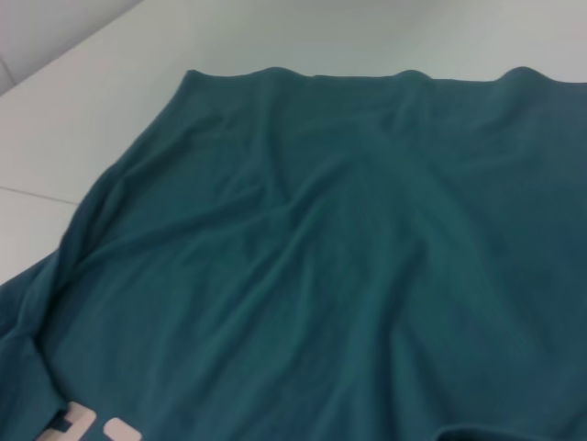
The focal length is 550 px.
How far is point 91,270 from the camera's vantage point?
47.5 cm

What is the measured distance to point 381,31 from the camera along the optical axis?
72.3 cm

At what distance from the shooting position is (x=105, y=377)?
0.387 m

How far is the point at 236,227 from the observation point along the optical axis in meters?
0.482

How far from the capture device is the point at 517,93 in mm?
532

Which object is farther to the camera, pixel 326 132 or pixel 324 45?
pixel 324 45

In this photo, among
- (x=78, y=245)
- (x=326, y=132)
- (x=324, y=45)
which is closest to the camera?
(x=78, y=245)

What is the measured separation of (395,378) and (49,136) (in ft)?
1.862

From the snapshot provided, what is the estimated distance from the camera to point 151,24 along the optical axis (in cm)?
95.2

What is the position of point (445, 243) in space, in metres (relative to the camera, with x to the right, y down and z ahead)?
(0.108, 0.015, 0.413)

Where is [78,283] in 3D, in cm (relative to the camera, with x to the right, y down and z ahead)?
(-18.3, 5.0, 46.6)

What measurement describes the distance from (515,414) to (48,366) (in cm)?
31.5

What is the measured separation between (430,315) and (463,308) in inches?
0.86

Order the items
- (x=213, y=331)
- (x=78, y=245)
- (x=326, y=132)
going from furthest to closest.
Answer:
1. (x=326, y=132)
2. (x=78, y=245)
3. (x=213, y=331)

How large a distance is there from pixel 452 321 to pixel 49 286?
12.13 inches

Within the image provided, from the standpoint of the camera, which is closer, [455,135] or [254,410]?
[254,410]

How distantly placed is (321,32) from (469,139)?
340mm

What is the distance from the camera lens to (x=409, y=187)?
471mm

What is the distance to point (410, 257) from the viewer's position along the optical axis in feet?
1.346

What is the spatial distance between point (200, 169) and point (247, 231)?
0.402 feet

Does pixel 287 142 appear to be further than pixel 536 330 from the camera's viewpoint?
Yes

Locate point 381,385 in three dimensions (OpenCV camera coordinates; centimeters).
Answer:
(4.9, 9.6, 33.2)

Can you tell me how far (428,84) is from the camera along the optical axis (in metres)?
0.590
